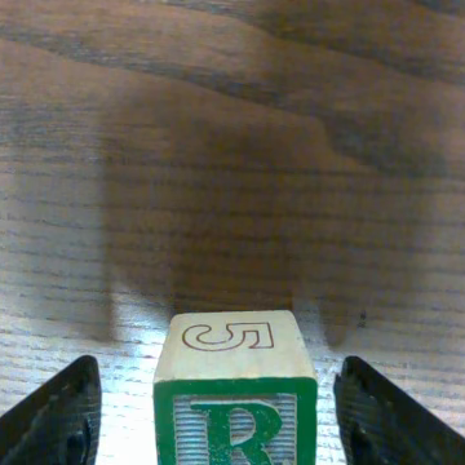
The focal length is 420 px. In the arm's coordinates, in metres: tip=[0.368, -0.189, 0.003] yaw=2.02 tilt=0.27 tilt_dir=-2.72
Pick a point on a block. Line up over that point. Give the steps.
Block: pixel (235, 381)
Going straight down, the gripper lands at: (210, 381)
Gap right in the image: about 0.005 m
Gap up in the image: about 0.010 m
Image right, in the arm's axes = (cos(yaw), sin(yaw)) = (cos(2.02), sin(2.02)) = (-0.434, 0.901)
Image up, in the arm's axes = (-sin(yaw), cos(yaw)) = (-0.901, -0.434)
Move = gap right * image right + gap up * image up = 0.005 * (-0.434, 0.901) + 0.010 * (-0.901, -0.434) = (-0.011, 0.000) m
Target = tip + move = (0.368, -0.189) + (-0.011, 0.000) = (0.357, -0.189) m
Distance to move = sqrt((-0.011)^2 + 0.000^2) = 0.011 m
Lined up to begin with (within 0.02 m)? 0.011 < 0.02, so yes
